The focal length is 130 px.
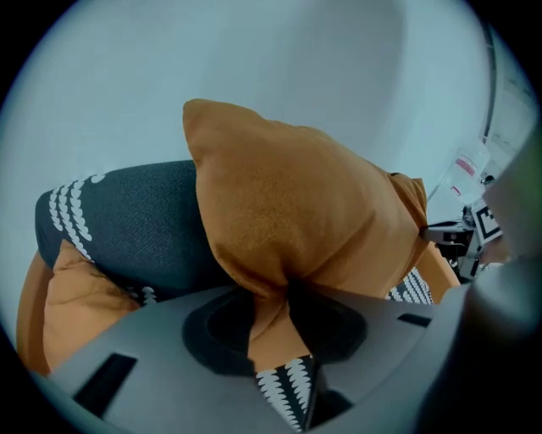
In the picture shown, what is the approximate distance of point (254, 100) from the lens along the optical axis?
0.155 meters

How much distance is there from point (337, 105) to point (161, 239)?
0.406 m

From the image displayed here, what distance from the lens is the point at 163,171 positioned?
0.164 m

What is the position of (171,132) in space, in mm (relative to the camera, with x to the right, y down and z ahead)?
(-159, -136, 149)

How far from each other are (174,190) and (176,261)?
136 mm

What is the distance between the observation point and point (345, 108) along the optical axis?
0.183 metres

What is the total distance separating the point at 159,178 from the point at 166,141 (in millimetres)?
63

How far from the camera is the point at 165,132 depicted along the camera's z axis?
0.475 feet

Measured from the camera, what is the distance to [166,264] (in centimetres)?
20.3

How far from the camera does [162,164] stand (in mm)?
170

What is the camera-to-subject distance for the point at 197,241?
0.667 ft

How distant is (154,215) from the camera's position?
6.56 inches

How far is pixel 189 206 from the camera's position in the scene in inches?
7.13

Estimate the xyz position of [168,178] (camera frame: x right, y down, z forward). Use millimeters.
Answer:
(-163, -63, 164)

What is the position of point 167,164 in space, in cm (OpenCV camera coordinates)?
(-17.7, -9.2, 17.1)

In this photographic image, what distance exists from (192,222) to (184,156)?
0.378ft

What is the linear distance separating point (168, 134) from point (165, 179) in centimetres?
7.4
